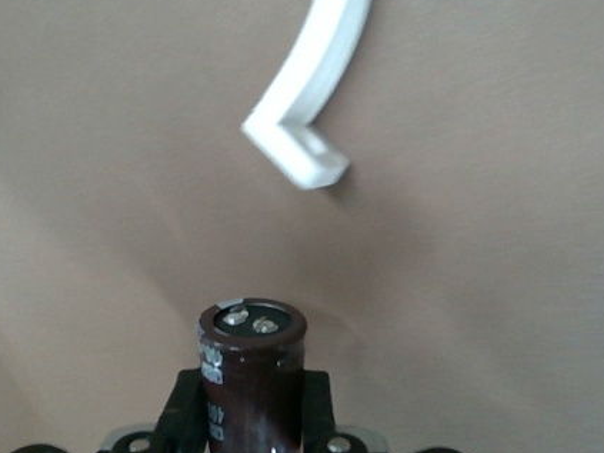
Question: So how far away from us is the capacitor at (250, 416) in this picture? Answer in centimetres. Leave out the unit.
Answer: 14.3

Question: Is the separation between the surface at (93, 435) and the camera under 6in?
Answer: No.

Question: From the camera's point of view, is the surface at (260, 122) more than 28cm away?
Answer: No.

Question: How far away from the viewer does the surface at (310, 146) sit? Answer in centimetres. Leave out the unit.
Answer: 15.6

